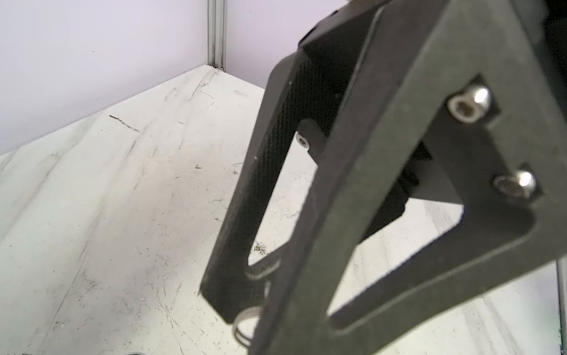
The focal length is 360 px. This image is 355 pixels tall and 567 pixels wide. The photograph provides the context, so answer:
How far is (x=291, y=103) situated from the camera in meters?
0.117

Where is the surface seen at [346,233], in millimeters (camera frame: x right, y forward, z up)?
(12, 71, -10)

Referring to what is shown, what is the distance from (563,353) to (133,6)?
0.751 meters

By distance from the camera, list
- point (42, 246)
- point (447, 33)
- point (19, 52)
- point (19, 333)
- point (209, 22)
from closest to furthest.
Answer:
point (447, 33) < point (19, 333) < point (42, 246) < point (19, 52) < point (209, 22)

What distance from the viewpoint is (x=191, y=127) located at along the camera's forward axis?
609mm

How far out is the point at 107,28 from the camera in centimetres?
58.4

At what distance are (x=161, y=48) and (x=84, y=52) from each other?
16.4 cm

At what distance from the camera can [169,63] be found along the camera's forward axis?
736 millimetres

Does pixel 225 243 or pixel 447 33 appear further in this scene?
pixel 225 243

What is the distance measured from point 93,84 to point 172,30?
0.196 m

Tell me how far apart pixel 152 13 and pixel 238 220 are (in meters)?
0.658

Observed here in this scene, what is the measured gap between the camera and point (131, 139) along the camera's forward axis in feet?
1.840

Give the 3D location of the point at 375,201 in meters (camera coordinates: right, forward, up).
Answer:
(0.018, 0.071, -0.004)

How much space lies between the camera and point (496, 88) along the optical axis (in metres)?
0.069

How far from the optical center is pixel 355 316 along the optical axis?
7.8cm

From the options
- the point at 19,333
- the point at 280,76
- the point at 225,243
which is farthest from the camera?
the point at 19,333

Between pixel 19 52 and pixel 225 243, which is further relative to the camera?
pixel 19 52

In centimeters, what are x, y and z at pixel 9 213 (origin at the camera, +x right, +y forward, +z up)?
(-32.6, 42.0, -3.9)

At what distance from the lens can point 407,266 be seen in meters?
0.086

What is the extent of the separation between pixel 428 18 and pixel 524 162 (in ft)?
0.114

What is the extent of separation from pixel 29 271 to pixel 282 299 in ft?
1.329

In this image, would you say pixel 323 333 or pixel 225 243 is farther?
pixel 225 243

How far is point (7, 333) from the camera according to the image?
32.2 centimetres
